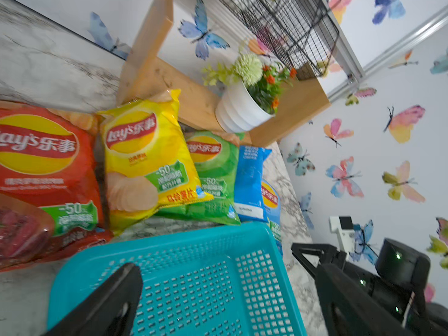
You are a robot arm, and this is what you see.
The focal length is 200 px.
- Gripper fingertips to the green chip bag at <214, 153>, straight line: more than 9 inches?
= Yes
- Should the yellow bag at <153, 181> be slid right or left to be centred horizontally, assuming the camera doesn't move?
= right
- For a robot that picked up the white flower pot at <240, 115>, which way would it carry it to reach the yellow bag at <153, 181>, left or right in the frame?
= left
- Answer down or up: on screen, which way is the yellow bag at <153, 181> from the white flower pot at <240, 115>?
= down
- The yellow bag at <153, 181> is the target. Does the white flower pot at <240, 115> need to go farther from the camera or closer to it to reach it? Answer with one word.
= closer
